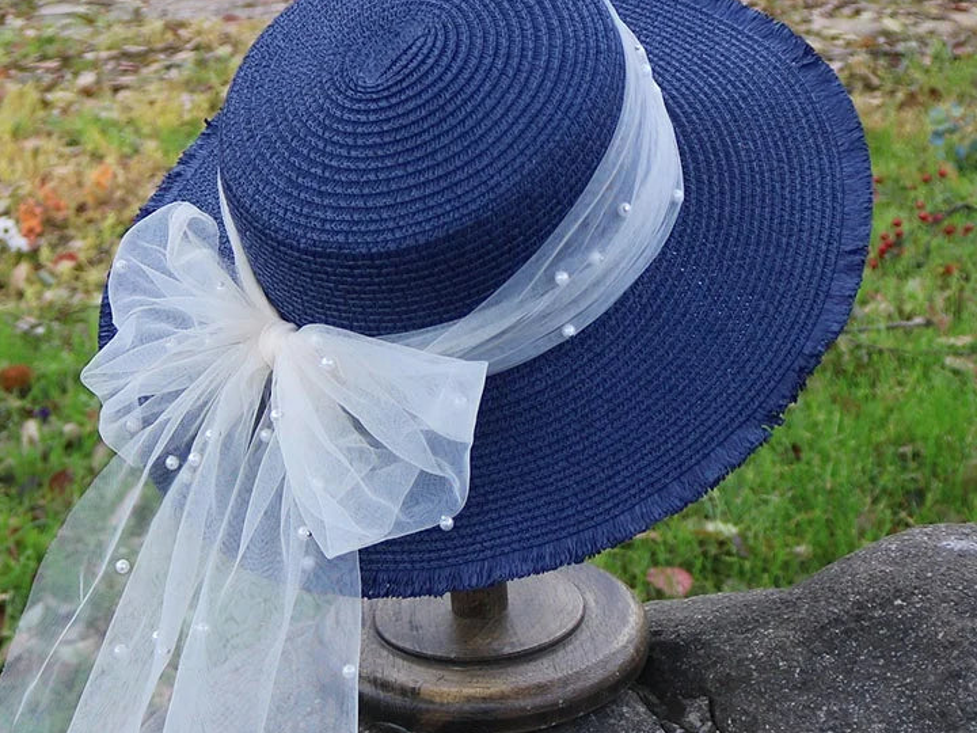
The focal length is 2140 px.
**Question:** What's the depth to the hat crown near column 418, row 130?
a) 91.7cm
b) 240.0cm
c) 148.3cm
**Answer:** a

